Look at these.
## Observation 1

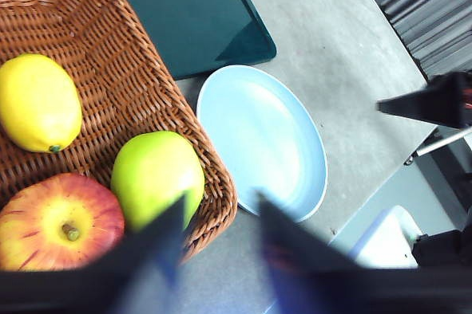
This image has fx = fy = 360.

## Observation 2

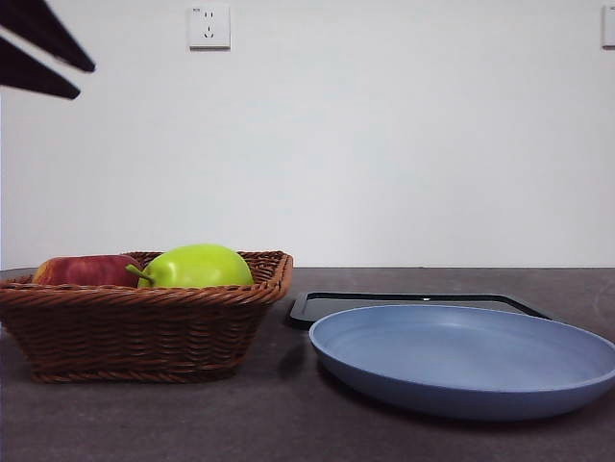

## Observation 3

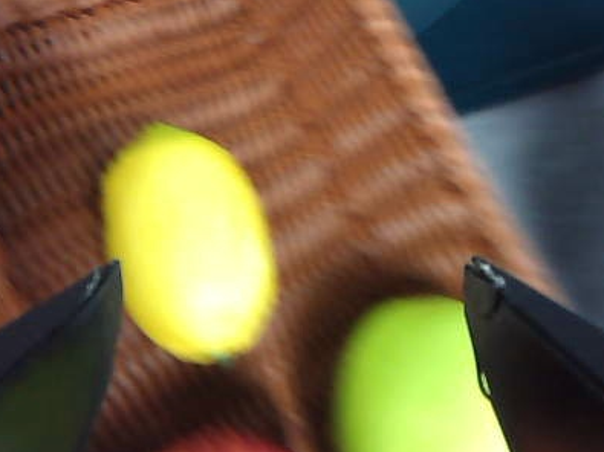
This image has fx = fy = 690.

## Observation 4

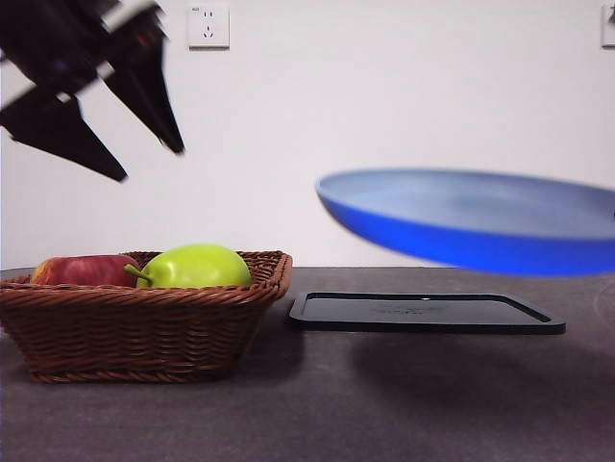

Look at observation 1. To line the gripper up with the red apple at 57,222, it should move 9.5 centimetres left and 5.3 centimetres down.
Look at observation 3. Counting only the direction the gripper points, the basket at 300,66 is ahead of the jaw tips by 17.9 centimetres.
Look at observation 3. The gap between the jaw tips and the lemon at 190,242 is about 9.5 centimetres.
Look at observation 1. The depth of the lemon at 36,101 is 24.6 centimetres.
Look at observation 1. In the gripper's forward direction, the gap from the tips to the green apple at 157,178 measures 10.8 centimetres.
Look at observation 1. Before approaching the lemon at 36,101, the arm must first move 12.5 centimetres left and 0.1 centimetres up.
